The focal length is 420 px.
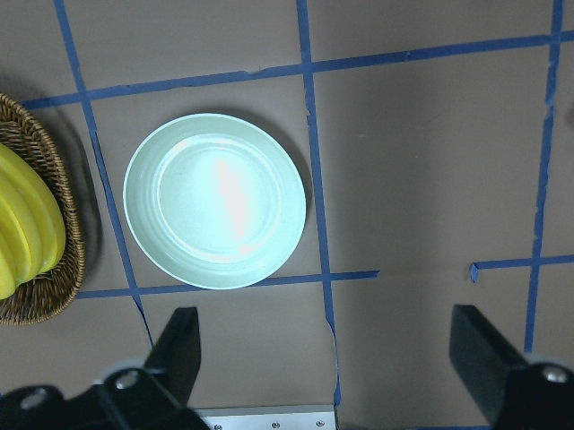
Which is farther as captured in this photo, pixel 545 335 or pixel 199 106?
pixel 545 335

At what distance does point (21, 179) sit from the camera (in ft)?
1.407

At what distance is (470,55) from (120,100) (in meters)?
0.357

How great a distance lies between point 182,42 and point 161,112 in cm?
7.4

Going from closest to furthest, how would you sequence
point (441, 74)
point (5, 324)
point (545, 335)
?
point (441, 74) < point (545, 335) < point (5, 324)

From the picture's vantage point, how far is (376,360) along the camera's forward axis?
532mm

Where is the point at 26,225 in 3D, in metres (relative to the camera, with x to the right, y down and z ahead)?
(-0.267, 0.012, 0.418)

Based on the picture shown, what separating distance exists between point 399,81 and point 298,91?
0.334 feet

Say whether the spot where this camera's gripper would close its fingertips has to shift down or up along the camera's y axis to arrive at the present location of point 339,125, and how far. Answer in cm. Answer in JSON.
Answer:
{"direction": "up", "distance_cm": 13.0}

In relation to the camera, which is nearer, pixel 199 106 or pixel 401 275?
pixel 199 106

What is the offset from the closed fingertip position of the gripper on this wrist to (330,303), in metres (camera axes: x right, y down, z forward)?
(0.033, 0.070, 0.348)

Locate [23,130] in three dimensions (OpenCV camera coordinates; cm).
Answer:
(-28.7, -8.9, 44.5)

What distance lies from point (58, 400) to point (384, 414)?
21.50 inches

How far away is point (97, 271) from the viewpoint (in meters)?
0.511

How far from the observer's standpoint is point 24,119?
42.6cm

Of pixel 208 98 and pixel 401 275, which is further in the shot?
pixel 401 275

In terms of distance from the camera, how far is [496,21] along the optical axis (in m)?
0.397

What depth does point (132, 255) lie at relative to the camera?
0.501m

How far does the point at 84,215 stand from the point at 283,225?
0.766 ft

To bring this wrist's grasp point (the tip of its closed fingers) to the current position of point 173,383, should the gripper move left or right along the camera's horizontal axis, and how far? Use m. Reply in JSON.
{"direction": "left", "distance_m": 0.044}

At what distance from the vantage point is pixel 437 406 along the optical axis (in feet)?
1.809

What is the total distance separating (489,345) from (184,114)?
15.52 inches

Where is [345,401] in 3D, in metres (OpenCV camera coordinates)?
(0.069, 0.250, 0.556)

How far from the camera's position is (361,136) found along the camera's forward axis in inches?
17.28

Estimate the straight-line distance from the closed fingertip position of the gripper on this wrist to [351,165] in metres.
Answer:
0.308

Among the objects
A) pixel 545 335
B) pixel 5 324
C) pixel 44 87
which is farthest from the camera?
pixel 5 324

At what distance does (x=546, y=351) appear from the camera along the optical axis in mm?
515
